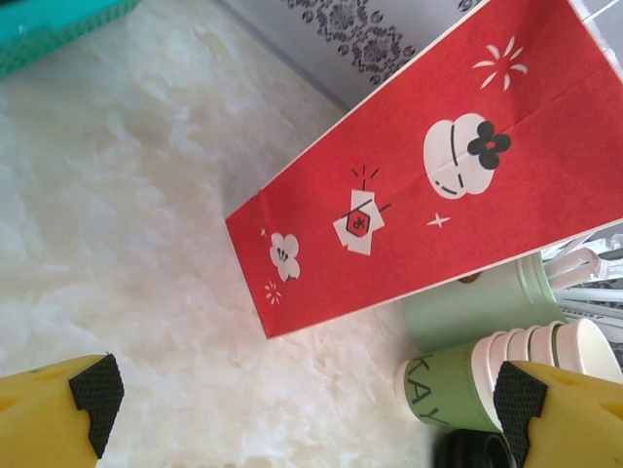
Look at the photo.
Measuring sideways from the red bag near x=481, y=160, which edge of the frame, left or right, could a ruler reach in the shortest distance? Right
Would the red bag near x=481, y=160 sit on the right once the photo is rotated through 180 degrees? No
